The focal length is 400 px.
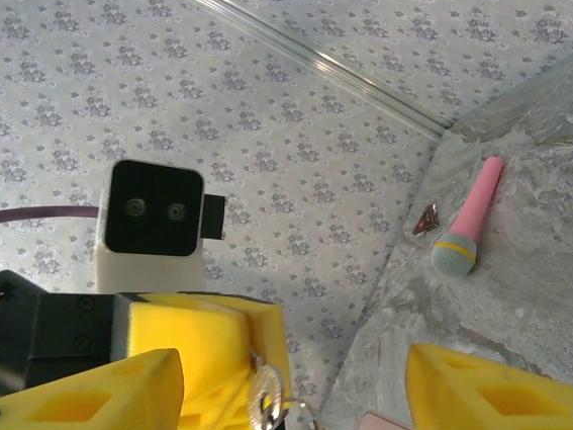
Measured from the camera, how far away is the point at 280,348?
11.7cm

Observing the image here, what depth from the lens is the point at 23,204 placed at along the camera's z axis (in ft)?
2.283

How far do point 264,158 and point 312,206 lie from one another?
0.135 meters

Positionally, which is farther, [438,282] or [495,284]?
[438,282]

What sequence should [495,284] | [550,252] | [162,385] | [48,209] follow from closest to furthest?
[162,385] < [48,209] < [550,252] < [495,284]

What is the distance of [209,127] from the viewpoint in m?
0.762

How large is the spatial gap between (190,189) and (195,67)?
25.89 inches

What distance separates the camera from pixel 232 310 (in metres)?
0.108

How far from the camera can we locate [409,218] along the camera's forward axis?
29.29 inches

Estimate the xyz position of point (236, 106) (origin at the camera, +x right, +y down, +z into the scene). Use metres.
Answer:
(-0.097, -0.212, 0.775)

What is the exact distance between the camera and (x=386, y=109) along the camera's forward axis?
82.5 cm

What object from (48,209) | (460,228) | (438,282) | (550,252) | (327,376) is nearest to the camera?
(48,209)

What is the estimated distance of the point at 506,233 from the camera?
456 mm

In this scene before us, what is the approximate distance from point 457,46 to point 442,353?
65.5cm

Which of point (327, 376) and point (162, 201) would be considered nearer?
point (162, 201)

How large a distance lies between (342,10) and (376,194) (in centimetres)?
34.8

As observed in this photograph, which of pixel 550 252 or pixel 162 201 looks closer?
pixel 162 201

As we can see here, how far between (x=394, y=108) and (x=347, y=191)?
20.3 centimetres

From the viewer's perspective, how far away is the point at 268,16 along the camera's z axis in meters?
0.769

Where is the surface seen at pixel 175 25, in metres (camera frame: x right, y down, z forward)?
(-0.217, -0.369, 0.769)

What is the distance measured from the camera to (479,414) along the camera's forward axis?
0.061 meters

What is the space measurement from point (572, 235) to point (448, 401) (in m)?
0.382

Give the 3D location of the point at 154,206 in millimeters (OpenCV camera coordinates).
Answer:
(-60, -4, 178)
